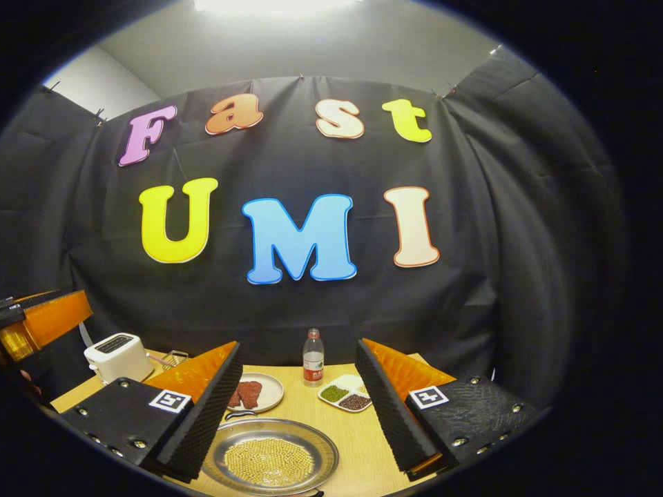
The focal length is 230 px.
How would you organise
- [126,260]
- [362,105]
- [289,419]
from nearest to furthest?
[289,419], [126,260], [362,105]

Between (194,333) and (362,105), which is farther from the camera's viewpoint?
(362,105)

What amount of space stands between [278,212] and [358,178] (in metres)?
0.29

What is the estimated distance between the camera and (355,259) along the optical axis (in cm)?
69.2

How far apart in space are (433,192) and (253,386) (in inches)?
36.73

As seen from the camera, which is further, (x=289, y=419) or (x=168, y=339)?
(x=168, y=339)

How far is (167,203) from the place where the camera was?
0.61m

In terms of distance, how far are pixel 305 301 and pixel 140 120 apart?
1.21 metres

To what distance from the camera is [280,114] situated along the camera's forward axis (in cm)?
68.6

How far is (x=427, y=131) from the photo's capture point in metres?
0.75

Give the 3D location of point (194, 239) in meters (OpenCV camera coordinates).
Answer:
(-0.443, -0.038, 0.620)

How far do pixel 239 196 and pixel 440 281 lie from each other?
75.1 cm

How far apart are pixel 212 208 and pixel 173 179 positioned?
0.23 metres

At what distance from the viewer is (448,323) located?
683 mm

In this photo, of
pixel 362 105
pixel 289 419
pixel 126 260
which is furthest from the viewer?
pixel 362 105

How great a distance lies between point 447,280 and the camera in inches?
27.29

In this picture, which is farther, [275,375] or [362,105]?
[362,105]

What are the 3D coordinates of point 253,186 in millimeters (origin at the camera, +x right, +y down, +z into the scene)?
(-250, -236, 665)

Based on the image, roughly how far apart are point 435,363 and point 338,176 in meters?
0.85

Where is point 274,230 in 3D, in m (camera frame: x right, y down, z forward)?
(-0.176, -0.066, 0.670)

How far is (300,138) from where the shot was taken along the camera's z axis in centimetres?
69.1

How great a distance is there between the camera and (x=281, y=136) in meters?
0.68

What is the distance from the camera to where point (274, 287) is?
66.2 cm
